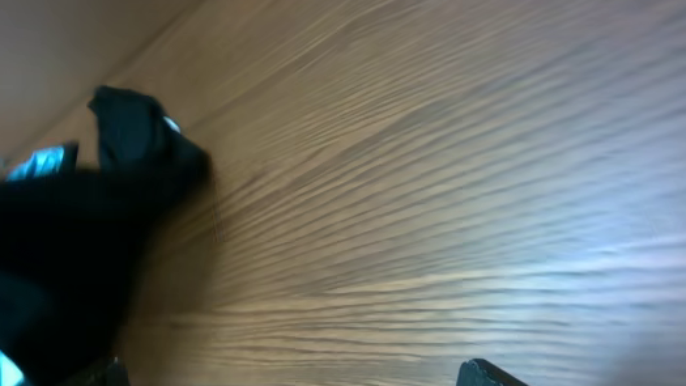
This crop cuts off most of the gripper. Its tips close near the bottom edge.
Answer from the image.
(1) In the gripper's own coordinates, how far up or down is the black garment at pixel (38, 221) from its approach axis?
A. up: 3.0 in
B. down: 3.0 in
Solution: B.
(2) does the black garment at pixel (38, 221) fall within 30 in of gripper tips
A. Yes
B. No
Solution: A.
